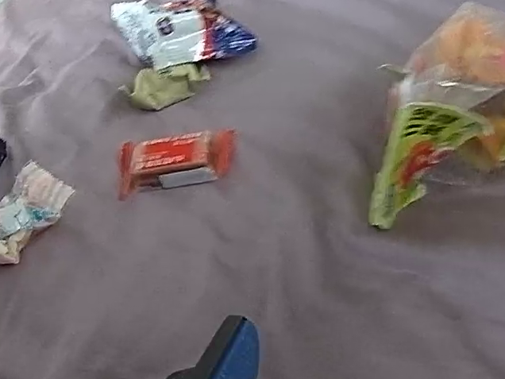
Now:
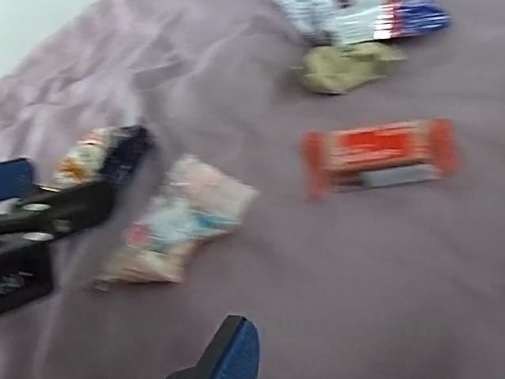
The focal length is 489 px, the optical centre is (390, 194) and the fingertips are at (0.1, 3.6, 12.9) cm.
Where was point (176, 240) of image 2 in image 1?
[15, 230]
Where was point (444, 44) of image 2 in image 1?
[251, 65]
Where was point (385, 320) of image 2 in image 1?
[162, 292]
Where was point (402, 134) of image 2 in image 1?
[191, 143]
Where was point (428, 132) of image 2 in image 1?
[211, 141]
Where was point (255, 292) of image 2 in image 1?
[70, 272]
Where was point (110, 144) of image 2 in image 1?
out of view
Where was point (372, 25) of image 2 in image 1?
[189, 49]
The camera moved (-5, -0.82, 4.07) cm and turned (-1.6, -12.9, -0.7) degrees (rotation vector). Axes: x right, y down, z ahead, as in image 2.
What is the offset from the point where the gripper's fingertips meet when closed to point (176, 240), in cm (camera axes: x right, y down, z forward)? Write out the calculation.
Match in image 1: (15, 230)
Lens distortion: too large to triangulate
Depth by eye ≈ 18.5 cm
Right of the camera ≈ -8.7 cm
Down from the camera ≈ 1.8 cm
From the fingertips = (right, down, depth) - fingertips = (-8.7, 1.8, 18.5) - (0.1, 3.6, 12.9) = (-8.8, -1.8, 5.6) cm
Between the fingers? no
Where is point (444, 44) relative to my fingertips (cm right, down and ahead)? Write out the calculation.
Match in image 1: (251, 65)
Lens distortion: too large to triangulate
Depth by eye ≈ 26.3 cm
Right of the camera ≈ 3.0 cm
Down from the camera ≈ -8.4 cm
From the fingertips = (right, down, depth) - fingertips = (3.0, -8.4, 26.3) - (0.1, 3.6, 12.9) = (2.9, -12.0, 13.4) cm
Between the fingers? no
